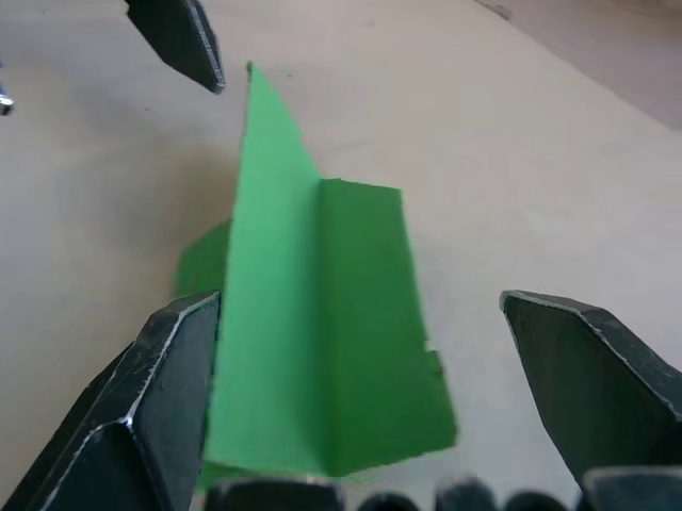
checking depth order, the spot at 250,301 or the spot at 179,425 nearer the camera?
the spot at 179,425
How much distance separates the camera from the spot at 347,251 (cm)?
roughly 13.3 cm
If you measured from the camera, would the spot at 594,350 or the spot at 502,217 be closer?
the spot at 594,350
